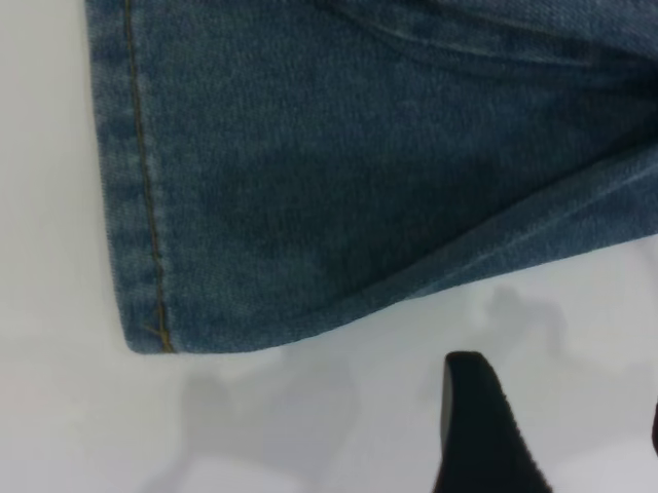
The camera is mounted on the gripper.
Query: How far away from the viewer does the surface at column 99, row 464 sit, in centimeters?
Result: 17.1 centimeters from the camera.
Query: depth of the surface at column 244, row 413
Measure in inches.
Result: About 6.7 inches from the camera.
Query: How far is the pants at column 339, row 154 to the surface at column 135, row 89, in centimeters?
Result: approx 6.1 centimeters
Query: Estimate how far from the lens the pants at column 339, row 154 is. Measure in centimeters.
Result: Depth: 17.4 centimeters.
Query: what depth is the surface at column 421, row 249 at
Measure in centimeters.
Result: Roughly 17.0 centimeters.
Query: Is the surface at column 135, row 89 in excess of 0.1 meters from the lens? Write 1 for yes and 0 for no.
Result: 1
